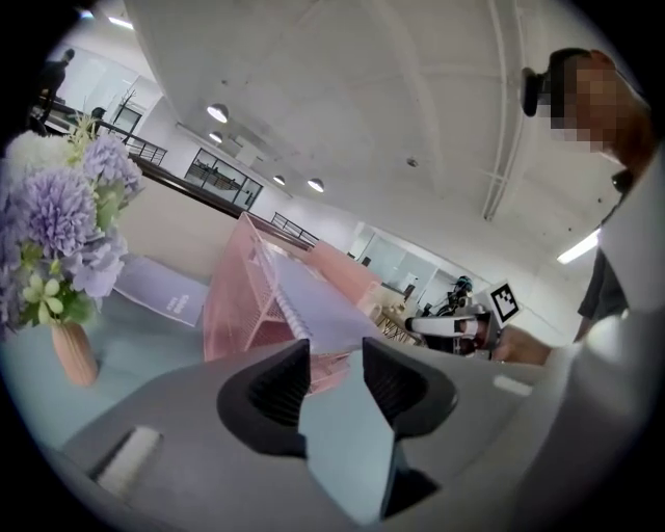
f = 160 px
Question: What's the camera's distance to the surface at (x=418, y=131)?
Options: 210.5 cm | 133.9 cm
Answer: 210.5 cm

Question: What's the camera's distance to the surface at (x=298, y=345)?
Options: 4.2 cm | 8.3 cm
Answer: 8.3 cm

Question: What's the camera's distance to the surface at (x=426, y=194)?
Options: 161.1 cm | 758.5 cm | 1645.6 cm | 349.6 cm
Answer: 349.6 cm

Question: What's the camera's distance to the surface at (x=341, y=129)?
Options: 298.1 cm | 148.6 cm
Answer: 298.1 cm

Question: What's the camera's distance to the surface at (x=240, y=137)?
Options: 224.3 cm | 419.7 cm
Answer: 419.7 cm

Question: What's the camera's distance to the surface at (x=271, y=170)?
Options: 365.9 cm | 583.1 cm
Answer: 583.1 cm

